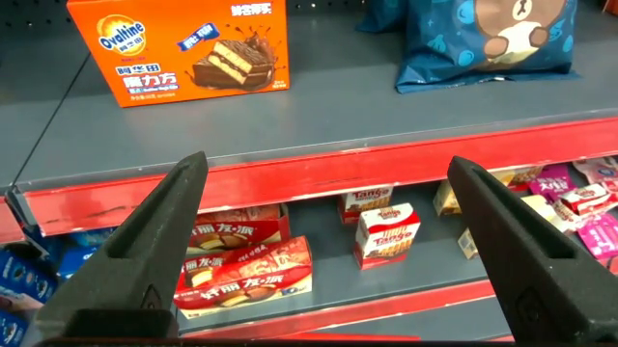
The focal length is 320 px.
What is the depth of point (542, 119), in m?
0.307
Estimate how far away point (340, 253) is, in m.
0.682
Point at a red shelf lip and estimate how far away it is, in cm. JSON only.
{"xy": [87, 206], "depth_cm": 27.0}
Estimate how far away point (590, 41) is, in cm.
42.4
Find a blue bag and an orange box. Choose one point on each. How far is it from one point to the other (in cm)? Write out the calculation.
Blue bag: at (479, 40), depth ≈ 30.9 cm
Orange box: at (185, 49), depth ≈ 30.6 cm
Difference across the image ≈ 28.8 cm
Depth difference = 30.9 − 30.6 = 0.3 cm
Straight-line distance = √(difference across the image² + depth difference²) = √(28.8² + 0.3²) = 28.8 cm
